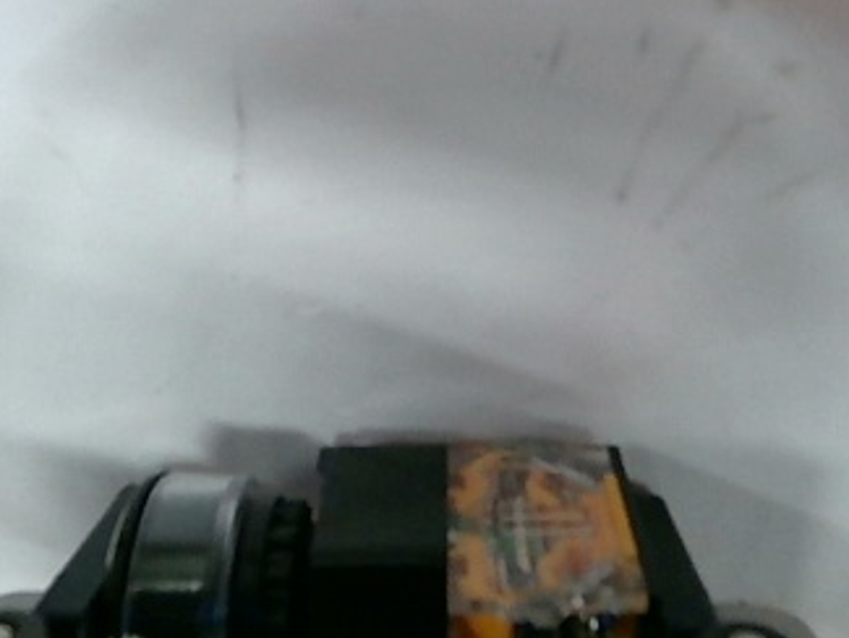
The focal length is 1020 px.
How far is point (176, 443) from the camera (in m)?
0.151
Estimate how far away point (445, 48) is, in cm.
12.8
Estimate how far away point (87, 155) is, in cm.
13.8
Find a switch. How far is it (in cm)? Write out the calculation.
Location: (479, 584)
Edges: (312, 615), (711, 615)
Size in the image = 711 − 312 = 399 px
Physical size ≈ 4.7 cm
Depth = focal length × physical size / size in the image = 1020 × 4.7 / 399 = 12.0 cm
